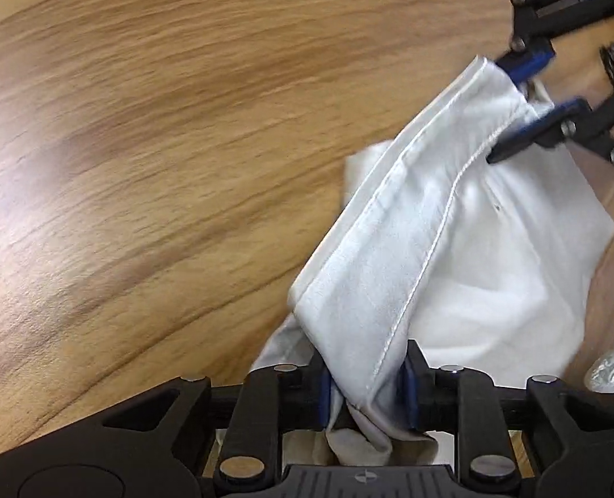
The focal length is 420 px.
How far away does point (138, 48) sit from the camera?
167 millimetres

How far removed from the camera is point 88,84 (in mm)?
154

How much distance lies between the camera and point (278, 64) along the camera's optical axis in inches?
7.90

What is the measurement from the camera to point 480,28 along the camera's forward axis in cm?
30.7

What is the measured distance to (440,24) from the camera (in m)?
0.28

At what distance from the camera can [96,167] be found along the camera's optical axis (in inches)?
6.02

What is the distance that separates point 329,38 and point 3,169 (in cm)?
17.8

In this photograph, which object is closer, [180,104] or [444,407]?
[444,407]

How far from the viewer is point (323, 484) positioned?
59 mm

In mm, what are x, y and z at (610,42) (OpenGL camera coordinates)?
(434, 314, -462)

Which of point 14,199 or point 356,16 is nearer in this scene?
point 14,199

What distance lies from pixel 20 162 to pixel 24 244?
32mm

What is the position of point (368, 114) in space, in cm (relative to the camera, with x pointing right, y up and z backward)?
(3.2, 7.3, -22.5)

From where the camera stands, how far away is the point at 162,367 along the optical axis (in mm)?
154

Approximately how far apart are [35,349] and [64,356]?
0.47 inches

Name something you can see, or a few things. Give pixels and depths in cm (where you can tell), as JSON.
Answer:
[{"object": "white garment", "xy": [472, 262]}, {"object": "wooden worktop", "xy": [132, 124], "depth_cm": 16.2}]

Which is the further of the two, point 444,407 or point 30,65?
point 30,65

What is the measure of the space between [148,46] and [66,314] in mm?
119
